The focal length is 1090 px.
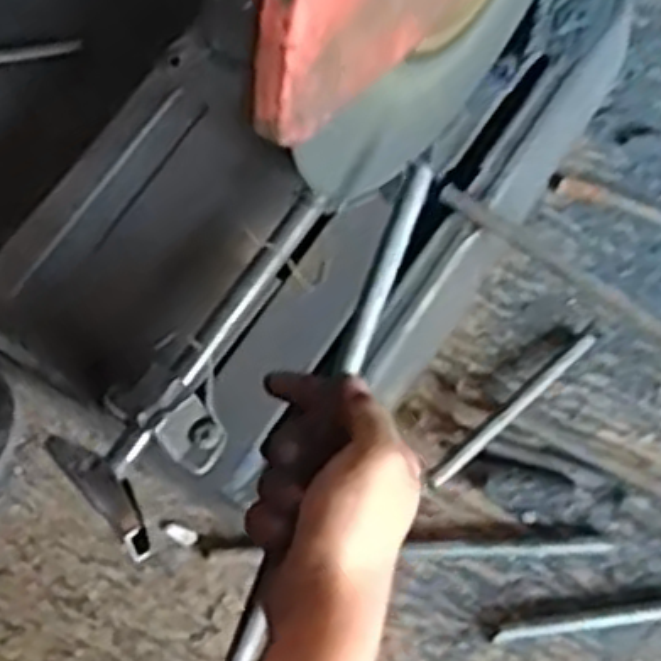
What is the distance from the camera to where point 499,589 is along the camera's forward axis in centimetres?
67.1

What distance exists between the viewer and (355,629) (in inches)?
16.07

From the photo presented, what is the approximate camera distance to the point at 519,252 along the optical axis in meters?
0.756

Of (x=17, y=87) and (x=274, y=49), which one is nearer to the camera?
(x=274, y=49)

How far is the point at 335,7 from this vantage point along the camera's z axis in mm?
363

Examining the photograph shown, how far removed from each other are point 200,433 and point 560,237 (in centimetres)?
29.3

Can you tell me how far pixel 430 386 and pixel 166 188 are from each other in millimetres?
219

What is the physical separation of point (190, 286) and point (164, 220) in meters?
0.070

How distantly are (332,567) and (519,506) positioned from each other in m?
0.282

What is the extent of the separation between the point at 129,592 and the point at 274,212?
0.257m

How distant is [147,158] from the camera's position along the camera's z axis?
2.382 feet

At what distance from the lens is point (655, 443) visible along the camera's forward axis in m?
0.699

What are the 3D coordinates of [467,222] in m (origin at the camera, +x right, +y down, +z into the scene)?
(0.088, -0.069, 0.693)

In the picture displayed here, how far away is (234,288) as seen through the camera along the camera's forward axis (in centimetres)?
64.7

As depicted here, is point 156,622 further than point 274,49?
Yes

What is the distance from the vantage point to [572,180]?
770mm

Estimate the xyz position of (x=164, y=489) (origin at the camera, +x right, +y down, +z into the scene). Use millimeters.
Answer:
(-107, 103, 708)

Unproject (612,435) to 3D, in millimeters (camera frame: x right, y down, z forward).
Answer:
(185, 69, 703)

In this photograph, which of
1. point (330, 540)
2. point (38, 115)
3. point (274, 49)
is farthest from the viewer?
point (38, 115)

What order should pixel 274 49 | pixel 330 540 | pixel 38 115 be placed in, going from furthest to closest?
pixel 38 115 → pixel 330 540 → pixel 274 49

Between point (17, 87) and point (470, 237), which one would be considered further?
point (17, 87)

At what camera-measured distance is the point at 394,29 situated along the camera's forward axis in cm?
40.4

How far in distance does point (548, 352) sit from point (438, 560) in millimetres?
160
